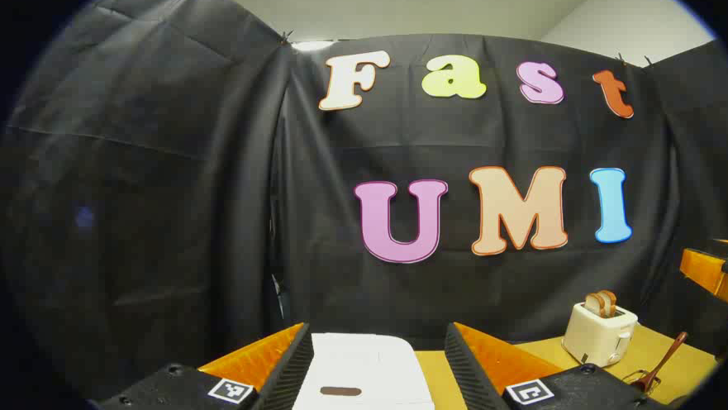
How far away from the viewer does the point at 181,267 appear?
51.6cm

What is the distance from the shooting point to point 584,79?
0.668m

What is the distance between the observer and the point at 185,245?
540 mm

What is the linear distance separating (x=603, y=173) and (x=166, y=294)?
4.462 feet

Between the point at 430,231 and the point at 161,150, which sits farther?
the point at 430,231

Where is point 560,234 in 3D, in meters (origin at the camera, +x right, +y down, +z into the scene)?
(0.624, 0.104, 0.668)

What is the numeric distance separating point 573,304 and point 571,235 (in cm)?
27.6

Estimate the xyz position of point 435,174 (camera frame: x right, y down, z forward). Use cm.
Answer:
(22.0, -10.8, 79.6)

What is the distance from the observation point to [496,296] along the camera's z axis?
0.710m

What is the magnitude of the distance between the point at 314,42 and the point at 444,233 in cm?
115.0

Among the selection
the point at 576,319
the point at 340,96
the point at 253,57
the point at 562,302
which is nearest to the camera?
the point at 576,319

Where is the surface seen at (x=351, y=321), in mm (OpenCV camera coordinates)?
(-48, 447, 813)

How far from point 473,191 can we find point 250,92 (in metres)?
0.831

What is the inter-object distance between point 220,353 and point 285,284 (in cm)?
35.7

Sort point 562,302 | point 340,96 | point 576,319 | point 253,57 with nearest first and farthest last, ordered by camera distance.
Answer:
point 576,319 < point 562,302 < point 253,57 < point 340,96

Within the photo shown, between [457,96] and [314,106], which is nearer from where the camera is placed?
[457,96]

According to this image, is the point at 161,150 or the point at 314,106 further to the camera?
the point at 314,106

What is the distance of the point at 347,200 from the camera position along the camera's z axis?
2.854 ft

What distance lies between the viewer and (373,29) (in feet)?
3.415

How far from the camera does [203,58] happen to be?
541 mm

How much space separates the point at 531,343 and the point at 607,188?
0.646 meters

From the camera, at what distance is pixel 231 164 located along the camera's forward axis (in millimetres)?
734

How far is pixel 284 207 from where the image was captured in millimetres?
853
